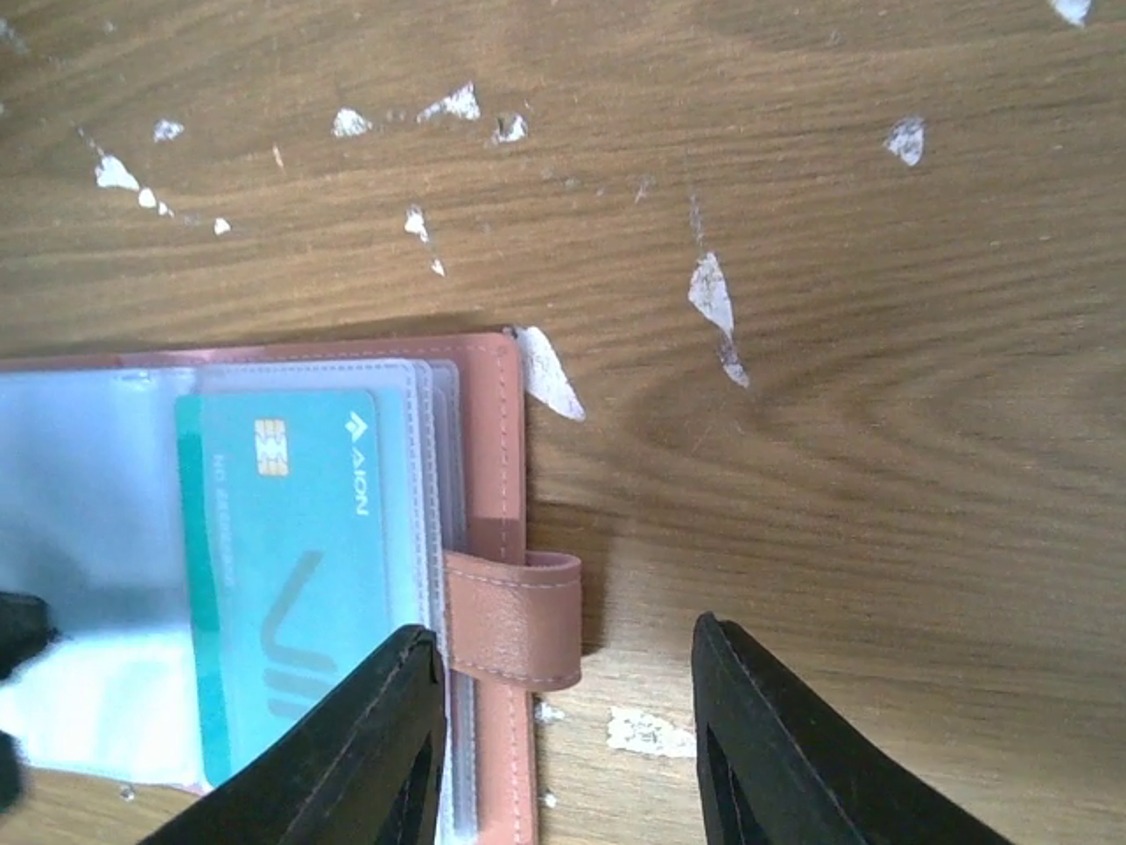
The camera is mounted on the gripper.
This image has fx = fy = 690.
**How wide is the strap located at (514, 615) where the fingers would close on it?
A. 2.3cm
B. 4.0cm**
A. 2.3cm

